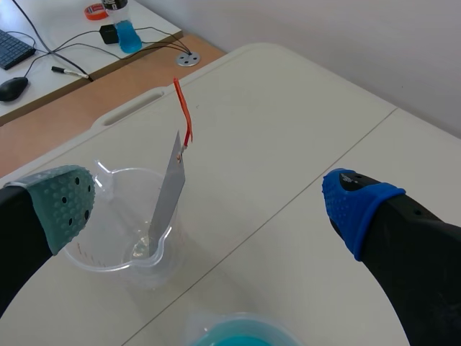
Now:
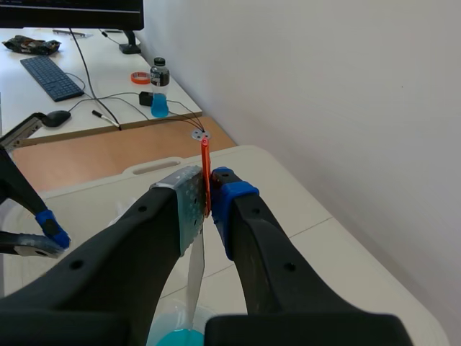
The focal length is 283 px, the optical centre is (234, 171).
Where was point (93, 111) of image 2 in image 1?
[52, 68]
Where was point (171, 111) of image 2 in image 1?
[144, 41]
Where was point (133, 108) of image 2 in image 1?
[99, 50]
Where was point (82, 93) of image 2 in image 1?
[33, 50]
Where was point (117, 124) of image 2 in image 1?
[86, 75]
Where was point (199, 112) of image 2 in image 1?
[178, 33]
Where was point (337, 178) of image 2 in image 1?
[381, 56]
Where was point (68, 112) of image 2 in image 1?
[24, 78]
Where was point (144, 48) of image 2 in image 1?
out of view
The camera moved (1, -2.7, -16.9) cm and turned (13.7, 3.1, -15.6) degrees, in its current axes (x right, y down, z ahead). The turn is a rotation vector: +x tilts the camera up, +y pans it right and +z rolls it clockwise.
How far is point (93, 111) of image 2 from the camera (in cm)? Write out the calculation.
Match in image 1: (52, 68)
Lens distortion: small
Without the rotation = (52, 68) rotated by (-13.7, -3.1, 15.6) degrees = (69, 93)
Shift in x = 69 - 93 = -24 px
Pixels from centre = 69 - 234 = -165 px
Depth = (focal length * move right - pixels from centre * move ahead) / shift = (283 * 1 - (-165) * (-16.9)) / (-24) = (283 - 2788.5) / (-24) = -2505.5 / (-24) = 104.4 cm
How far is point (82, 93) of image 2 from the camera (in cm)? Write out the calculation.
Match in image 1: (33, 50)
Lens distortion: small
Without the rotation = (33, 50) rotated by (-13.7, -3.1, 15.6) degrees = (58, 73)
Shift in x = 58 - 82 = -24 px
Pixels from centre = 58 - 234 = -176 px
Depth = (focal length * move right - pixels from centre * move ahead) / shift = (283 * 1 - (-176) * (-16.9)) / (-24) = (283 - 2974.4) / (-24) = -2691.4 / (-24) = 112.1 cm
